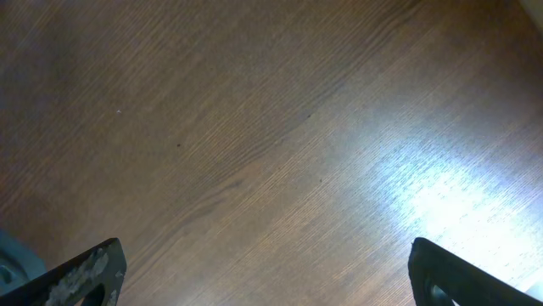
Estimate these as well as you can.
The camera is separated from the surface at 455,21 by 31.2 centimeters.
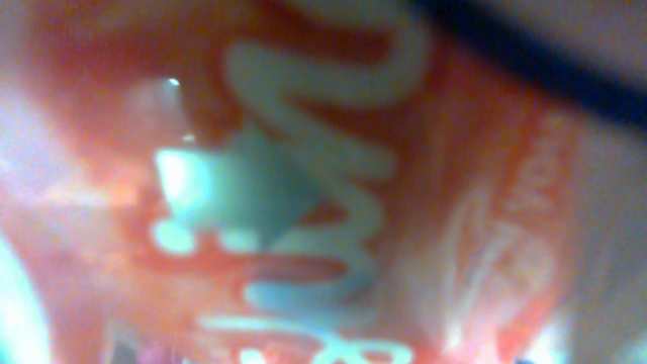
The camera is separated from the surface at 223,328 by 14.2 centimeters.
